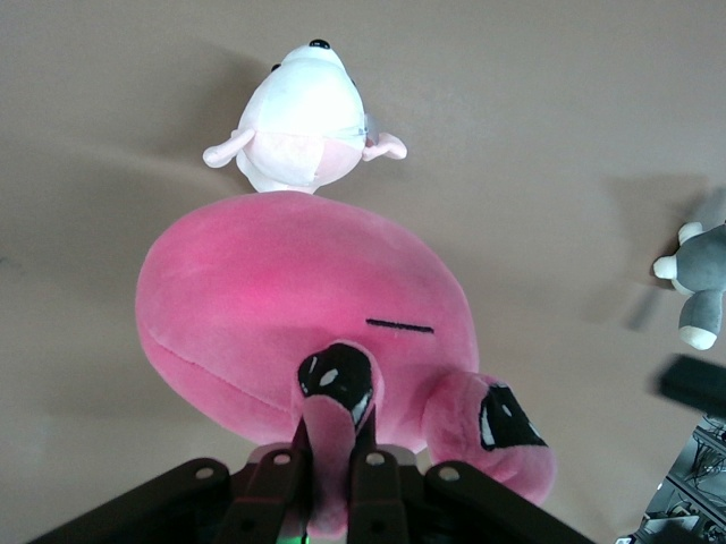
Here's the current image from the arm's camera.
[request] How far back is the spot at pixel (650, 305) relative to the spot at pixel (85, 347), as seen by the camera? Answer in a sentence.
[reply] Relative to the camera, the spot at pixel (650, 305) is deeper than the spot at pixel (85, 347) by 321 millimetres.
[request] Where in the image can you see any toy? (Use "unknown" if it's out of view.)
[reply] (284, 311)
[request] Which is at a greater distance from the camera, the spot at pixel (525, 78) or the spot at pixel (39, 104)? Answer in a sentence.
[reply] Between the spot at pixel (525, 78) and the spot at pixel (39, 104), the more distant from the lens is the spot at pixel (525, 78).
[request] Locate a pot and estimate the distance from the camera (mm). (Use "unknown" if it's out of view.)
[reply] unknown
